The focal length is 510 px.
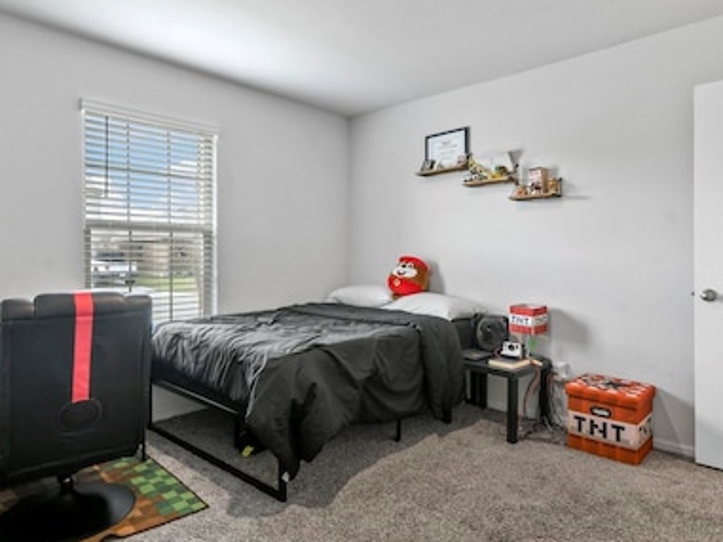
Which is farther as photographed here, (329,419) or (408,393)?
(408,393)

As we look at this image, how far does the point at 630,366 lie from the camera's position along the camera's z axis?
3.19 m

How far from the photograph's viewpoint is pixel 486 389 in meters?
3.81

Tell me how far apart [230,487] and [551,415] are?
2137 mm

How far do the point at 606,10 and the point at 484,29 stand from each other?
2.09 feet

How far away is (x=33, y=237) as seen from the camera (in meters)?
2.85

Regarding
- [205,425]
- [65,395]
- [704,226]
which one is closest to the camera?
[65,395]

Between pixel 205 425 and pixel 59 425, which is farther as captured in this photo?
pixel 205 425

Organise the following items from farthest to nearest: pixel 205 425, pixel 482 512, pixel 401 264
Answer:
pixel 401 264, pixel 205 425, pixel 482 512

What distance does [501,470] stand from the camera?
2.76m

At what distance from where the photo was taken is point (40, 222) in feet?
9.45

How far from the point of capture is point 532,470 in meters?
2.76

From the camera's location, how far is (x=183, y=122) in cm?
354

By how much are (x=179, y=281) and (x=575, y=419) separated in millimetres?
2739

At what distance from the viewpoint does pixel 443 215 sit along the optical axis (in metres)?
4.13

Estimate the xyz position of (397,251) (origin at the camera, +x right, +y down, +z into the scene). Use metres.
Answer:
(0.31, -0.18, 4.47)

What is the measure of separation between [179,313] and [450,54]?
258 cm

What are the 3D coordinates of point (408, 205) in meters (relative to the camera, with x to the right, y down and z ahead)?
(0.40, -0.57, 4.36)

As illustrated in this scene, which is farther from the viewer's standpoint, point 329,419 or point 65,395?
point 329,419

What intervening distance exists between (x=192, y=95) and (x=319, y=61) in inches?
37.7

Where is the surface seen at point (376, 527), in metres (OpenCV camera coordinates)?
(0.06, 1.08, 2.18)

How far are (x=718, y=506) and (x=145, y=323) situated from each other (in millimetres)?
2685

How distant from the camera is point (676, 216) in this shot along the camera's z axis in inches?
118
